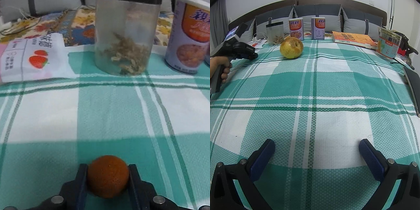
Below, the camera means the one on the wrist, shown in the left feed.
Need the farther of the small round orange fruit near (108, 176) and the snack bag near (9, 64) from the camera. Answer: It's the snack bag.
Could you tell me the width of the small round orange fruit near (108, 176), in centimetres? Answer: My estimate is 2.8 centimetres.
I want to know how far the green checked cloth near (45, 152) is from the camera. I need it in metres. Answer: Estimated at 0.142 metres.
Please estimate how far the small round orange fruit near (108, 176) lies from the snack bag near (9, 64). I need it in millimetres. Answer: Somewhere around 193 millimetres.
